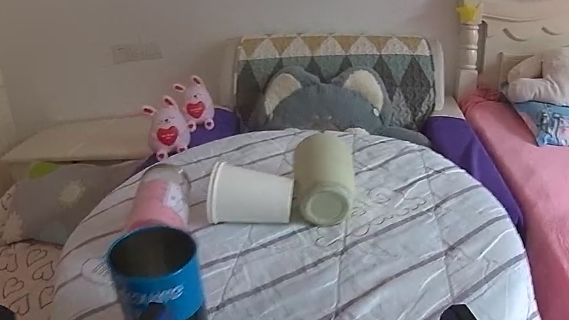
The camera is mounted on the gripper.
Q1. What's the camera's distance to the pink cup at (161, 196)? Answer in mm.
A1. Close to 405 millimetres.

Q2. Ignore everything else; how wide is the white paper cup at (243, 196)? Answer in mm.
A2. Somewhere near 60 millimetres.

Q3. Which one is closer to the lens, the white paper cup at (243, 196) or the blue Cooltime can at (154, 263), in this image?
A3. It looks like the blue Cooltime can is nearer.

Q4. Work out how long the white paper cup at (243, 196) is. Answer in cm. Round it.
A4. 9 centimetres or so.

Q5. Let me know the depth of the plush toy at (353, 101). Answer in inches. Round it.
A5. Maybe 44 inches.

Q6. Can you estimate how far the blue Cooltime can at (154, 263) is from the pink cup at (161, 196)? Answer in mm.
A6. Approximately 154 millimetres.

